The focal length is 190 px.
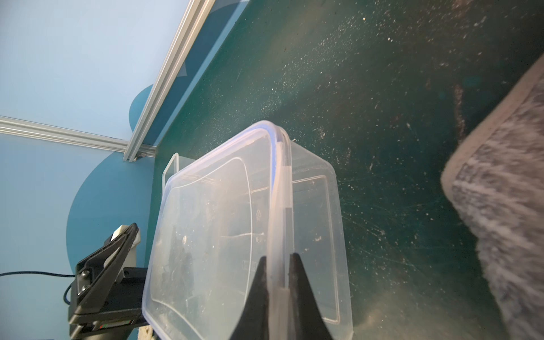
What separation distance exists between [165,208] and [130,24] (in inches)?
16.08

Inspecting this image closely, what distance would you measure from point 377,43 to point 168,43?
0.483 m

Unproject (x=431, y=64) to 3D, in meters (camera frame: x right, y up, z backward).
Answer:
(0.114, 0.064, -0.137)

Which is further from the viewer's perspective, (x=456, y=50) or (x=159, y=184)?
(x=159, y=184)

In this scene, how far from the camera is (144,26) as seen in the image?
423 millimetres

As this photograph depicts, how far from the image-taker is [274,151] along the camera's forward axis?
115mm

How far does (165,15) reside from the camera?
41.4 cm

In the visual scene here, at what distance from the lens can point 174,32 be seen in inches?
17.49

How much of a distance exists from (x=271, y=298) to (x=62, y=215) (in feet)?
2.550

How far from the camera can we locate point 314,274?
0.160 meters

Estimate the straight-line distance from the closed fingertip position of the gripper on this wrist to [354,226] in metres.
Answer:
0.091

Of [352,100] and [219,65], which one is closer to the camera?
[352,100]

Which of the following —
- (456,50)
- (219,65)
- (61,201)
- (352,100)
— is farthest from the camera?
(61,201)

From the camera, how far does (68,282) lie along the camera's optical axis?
525 mm

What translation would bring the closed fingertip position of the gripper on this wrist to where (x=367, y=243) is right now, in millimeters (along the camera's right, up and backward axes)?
(73, -10, -53)

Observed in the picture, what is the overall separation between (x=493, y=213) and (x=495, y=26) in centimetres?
10.7

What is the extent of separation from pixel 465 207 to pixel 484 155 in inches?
1.13

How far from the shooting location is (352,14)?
19.4 centimetres

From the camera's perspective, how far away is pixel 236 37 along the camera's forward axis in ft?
1.268

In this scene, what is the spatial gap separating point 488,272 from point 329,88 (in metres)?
0.169

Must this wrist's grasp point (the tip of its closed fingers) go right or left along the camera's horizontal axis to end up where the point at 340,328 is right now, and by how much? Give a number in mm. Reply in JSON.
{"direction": "right", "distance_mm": 51}

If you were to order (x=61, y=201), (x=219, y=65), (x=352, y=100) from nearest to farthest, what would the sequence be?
(x=352, y=100)
(x=219, y=65)
(x=61, y=201)

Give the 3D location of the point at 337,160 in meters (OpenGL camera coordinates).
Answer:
(0.061, 0.000, -0.178)

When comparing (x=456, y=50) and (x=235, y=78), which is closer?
(x=456, y=50)

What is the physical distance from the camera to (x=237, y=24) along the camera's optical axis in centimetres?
39.1

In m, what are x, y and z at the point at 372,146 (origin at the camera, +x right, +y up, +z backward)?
(0.082, 0.010, -0.158)

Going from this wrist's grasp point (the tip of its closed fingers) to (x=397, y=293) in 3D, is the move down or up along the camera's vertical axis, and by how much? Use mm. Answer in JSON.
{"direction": "down", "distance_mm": 34}
